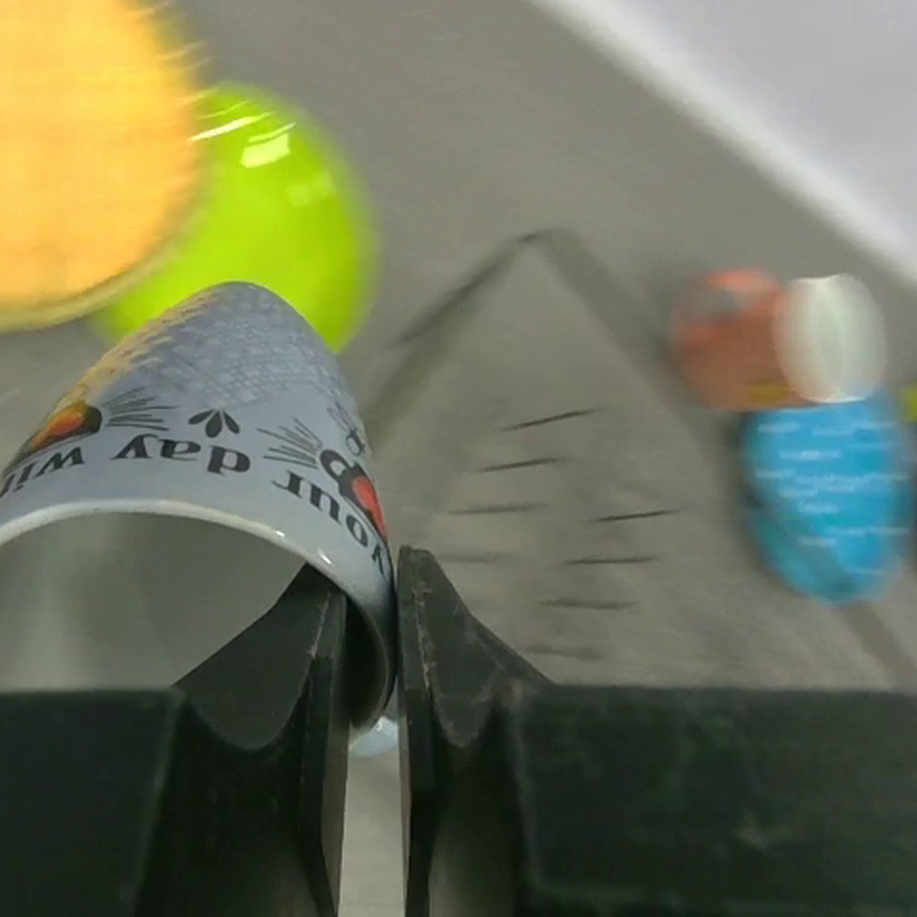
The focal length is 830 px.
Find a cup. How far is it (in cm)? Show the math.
Pixel: (184, 486)
Endpoints: (1, 476), (382, 512)
Apparent size = √((382 - 1)² + (512 - 476)²) = 383 px
Physical size ≈ 5.6 cm
Depth = focal length × physical size / apparent size = 830 × 5.6 / 383 = 12.1 cm
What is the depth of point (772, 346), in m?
0.515
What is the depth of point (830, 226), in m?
0.699
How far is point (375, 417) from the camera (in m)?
0.447
